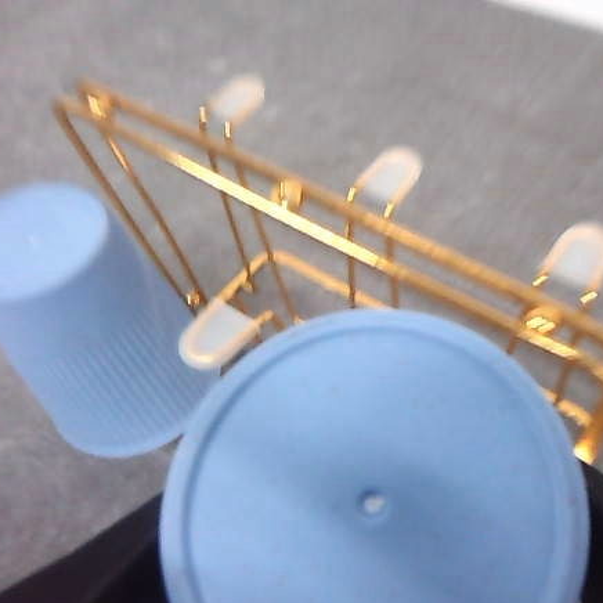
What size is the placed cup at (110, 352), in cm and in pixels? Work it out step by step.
Real size ≈ 12.6 cm
Edge pixels: (1, 197), (172, 440)
Size in pixels = √((172 − 1)² + (440 − 197)²) = 297 px
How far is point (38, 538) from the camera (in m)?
0.316
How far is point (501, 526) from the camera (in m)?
0.080
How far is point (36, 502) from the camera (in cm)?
32.6
